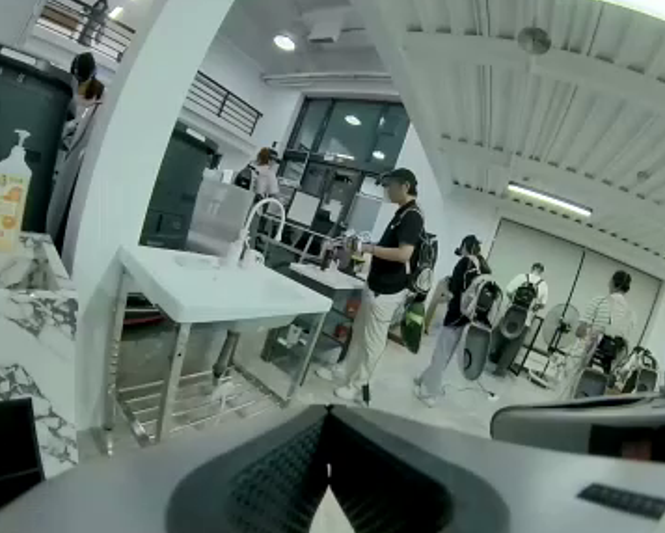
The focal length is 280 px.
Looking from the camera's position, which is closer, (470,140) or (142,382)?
(142,382)

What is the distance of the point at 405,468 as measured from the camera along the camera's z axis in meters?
0.065

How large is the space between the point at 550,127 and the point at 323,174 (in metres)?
5.113

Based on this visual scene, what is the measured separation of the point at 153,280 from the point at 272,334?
4.808 ft

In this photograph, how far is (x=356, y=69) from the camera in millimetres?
5460

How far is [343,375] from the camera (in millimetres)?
2106

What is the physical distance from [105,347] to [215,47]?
23.310ft

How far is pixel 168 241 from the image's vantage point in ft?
4.339

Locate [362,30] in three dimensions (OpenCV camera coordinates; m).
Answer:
(0.611, -4.569, 4.531)

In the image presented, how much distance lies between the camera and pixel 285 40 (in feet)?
17.233

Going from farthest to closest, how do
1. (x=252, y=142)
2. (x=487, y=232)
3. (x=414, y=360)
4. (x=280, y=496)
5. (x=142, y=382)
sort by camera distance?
(x=252, y=142) > (x=487, y=232) > (x=414, y=360) > (x=142, y=382) > (x=280, y=496)

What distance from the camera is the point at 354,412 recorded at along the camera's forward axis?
9.7cm

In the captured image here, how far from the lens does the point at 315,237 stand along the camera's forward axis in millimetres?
3701

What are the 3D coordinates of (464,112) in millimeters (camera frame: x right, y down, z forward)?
(1494, -1731, 2800)

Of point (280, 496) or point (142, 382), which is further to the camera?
point (142, 382)

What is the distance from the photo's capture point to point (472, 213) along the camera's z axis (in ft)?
17.210

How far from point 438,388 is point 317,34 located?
6.367 m

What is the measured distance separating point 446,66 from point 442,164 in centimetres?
241.6

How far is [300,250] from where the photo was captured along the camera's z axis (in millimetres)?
3735

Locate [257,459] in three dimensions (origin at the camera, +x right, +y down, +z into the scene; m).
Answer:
(-0.020, 0.052, 0.065)

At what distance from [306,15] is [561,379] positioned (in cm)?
710.0

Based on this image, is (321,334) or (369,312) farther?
(321,334)

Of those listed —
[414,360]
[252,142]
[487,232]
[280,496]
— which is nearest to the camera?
[280,496]
